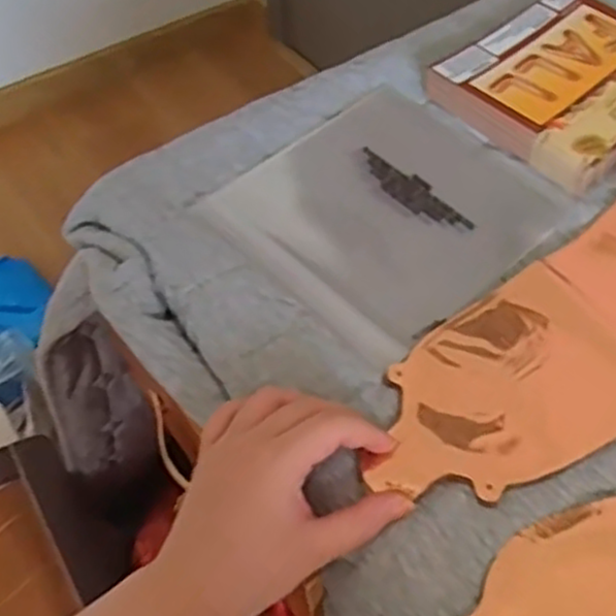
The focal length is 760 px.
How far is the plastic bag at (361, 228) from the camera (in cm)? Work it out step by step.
Endpoints: (203, 204), (563, 213)
Physical span ≈ 27.2 cm
Apparent span = sqrt((563 - 203)^2 + (213 - 204)^2) = 360 px
Distance from the camera = focal length * physical span / apparent span = 760 * 27.2 / 360 = 57.4 cm
